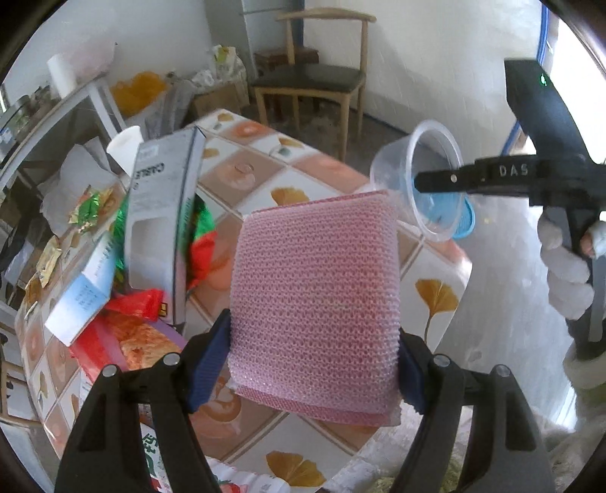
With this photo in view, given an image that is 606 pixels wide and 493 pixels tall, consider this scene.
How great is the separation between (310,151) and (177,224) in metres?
0.237

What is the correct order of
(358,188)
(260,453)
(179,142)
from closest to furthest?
(260,453) → (179,142) → (358,188)

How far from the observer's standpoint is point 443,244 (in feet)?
0.748

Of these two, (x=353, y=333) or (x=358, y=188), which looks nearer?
(x=353, y=333)

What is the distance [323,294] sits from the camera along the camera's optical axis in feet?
0.302

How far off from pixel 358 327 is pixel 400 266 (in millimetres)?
156

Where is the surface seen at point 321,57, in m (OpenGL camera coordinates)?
(0.120, 1.303, -1.124)

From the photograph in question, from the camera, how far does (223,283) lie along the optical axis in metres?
0.223

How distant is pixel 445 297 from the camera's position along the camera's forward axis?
7.70 inches

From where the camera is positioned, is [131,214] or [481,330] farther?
[481,330]

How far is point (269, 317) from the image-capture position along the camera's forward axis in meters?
0.099

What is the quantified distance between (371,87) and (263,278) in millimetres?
1434

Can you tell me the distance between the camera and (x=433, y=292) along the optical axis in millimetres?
200

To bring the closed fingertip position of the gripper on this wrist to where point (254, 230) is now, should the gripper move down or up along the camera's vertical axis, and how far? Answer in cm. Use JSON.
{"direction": "up", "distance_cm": 4.7}

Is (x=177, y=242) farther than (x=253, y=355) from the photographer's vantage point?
Yes

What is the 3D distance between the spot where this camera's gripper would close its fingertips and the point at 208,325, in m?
0.118

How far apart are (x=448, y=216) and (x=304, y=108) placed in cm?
150.0

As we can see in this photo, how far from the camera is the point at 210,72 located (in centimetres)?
101.0

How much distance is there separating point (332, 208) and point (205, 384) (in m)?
0.091

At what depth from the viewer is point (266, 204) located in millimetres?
271

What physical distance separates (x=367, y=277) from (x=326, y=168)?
251 millimetres

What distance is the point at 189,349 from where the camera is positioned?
0.262 feet

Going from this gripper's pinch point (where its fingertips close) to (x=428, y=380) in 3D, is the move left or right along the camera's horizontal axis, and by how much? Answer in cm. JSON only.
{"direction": "right", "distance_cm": 4.4}

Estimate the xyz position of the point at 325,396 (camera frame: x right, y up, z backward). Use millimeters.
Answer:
(9, -59, -83)

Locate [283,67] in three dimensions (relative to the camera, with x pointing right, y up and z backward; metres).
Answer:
(-0.088, 0.852, -0.803)

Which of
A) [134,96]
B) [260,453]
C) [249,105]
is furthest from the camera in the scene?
[249,105]

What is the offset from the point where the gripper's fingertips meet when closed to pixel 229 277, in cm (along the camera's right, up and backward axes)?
(-7.4, 1.2, -9.5)
